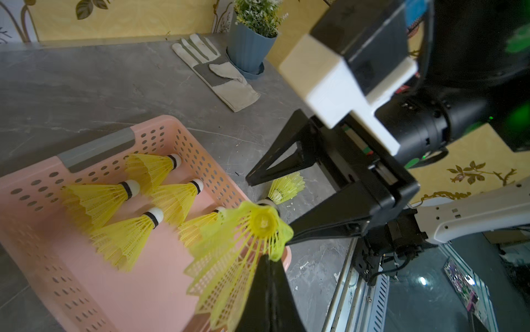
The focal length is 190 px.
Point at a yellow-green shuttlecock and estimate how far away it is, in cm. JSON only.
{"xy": [148, 168], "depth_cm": 27.5}
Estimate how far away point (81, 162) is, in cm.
22.7
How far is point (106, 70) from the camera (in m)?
0.376
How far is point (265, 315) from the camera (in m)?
0.060
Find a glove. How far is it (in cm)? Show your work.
Pixel: (210, 65)
Edge pixels: (184, 38), (250, 104)
Span in the image = √((250 − 184)² + (104 − 38)²) = 93 px
Physical span ≈ 25.7 cm
Depth = focal length × physical span / span in the image = 190 × 25.7 / 93 = 52.5 cm
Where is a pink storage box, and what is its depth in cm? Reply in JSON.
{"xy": [94, 298], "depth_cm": 22.7}
